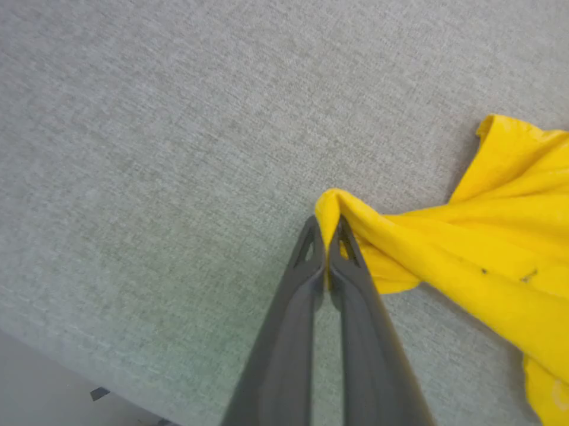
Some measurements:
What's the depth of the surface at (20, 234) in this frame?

112 mm

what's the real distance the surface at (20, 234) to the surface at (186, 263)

59 mm

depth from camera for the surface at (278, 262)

115 mm

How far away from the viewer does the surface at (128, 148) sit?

116 mm

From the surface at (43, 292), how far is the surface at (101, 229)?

30 mm

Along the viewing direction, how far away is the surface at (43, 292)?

111 mm

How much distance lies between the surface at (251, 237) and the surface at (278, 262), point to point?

14 mm

